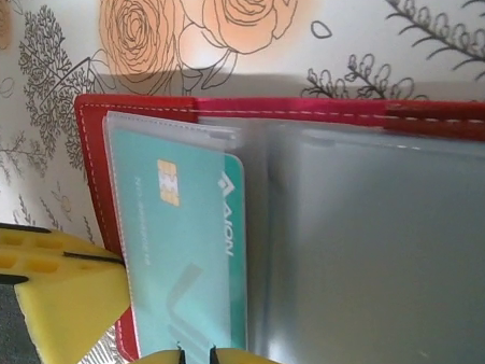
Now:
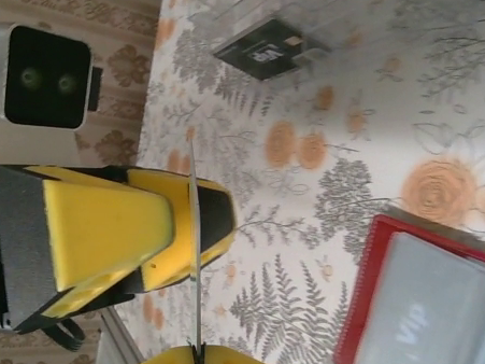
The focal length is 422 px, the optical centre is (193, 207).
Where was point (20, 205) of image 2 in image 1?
moved
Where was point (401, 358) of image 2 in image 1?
[159, 327]
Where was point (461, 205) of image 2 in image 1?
[171, 25]
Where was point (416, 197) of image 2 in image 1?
[117, 39]
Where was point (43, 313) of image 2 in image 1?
moved
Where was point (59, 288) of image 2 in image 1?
moved
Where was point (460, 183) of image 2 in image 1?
out of view
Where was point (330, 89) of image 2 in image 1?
out of view
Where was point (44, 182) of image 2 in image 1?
moved
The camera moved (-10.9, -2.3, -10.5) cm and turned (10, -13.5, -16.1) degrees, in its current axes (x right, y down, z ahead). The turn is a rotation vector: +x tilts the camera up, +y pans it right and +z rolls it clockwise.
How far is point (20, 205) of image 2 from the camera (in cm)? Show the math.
In image 1: it moved, so can't triangulate
Depth ≈ 14.0 cm
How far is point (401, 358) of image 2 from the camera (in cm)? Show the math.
In image 1: (159, 327)
Lens distortion: small
Without the rotation = (159, 327) rotated by (-10, 13.5, 16.1) degrees = (214, 410)
Shift in x = 214 - 401 = -187 px
Pixels from centre = 214 - 193 = 21 px
Depth = (focal length × move right - pixels from centre × move ahead) / shift = (422 × (-10.9) - 21 × (-10.5)) / (-187) = (-4599.8 - (-220.5)) / (-187) = -4379.3 / (-187) = 23.4 cm
